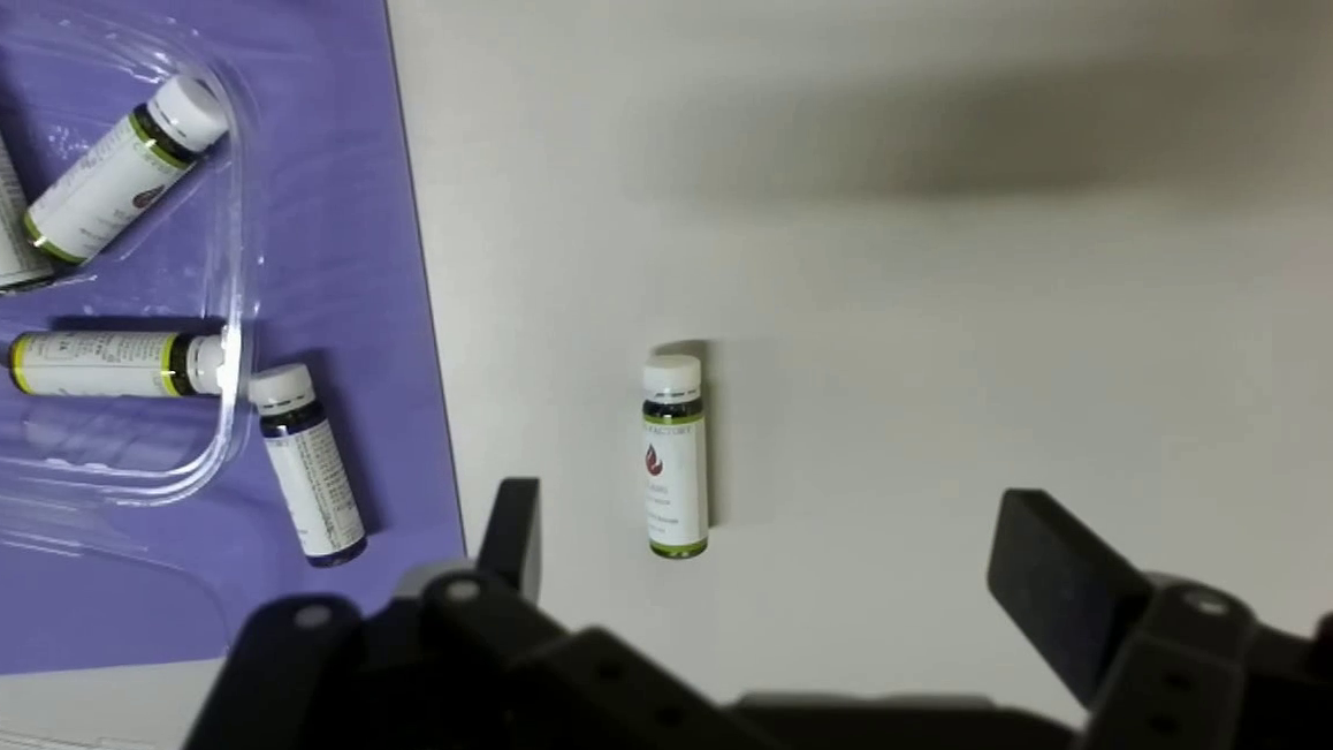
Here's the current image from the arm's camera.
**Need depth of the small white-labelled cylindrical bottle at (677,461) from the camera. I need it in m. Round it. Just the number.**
0.32

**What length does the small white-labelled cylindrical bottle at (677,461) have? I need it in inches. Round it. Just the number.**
3

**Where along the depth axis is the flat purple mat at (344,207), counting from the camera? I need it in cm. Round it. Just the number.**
31

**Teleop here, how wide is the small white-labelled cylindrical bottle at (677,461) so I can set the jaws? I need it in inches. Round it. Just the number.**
1

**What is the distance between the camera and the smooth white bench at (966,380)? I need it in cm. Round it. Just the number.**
33

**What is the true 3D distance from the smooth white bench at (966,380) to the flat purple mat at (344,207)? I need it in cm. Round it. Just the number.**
25

